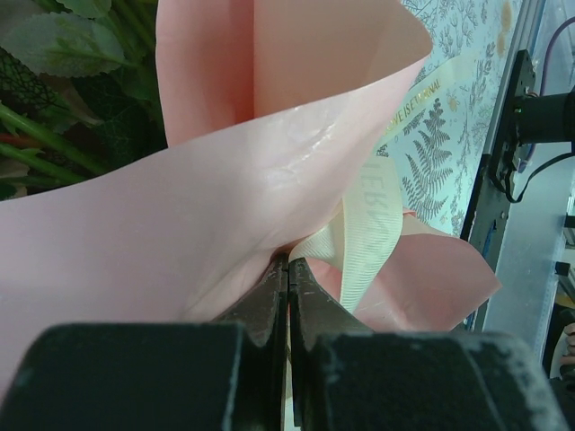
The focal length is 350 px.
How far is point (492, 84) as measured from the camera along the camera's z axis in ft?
1.47

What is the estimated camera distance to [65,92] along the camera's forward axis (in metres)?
0.13

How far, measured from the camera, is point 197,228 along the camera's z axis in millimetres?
105

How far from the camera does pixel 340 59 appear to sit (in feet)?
0.33

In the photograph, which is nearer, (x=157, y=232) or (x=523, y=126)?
(x=157, y=232)

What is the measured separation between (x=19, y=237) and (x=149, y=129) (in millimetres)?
63

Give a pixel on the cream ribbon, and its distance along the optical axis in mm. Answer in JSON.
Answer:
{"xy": [372, 210], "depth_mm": 134}

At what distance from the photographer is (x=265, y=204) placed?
0.333 ft

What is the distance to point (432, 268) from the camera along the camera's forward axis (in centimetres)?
21.0

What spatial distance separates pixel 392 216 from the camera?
137 millimetres

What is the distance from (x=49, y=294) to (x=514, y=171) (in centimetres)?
54.2

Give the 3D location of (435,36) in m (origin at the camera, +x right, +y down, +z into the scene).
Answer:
(0.138, -0.175, 0.338)

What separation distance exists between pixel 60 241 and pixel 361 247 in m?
0.10

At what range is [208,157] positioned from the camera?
9.3 centimetres

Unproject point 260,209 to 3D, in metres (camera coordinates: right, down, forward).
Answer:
(-0.009, -0.002, 0.102)

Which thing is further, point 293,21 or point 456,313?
point 456,313

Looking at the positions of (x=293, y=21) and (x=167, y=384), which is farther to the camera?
(x=293, y=21)

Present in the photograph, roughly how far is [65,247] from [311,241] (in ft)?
0.27
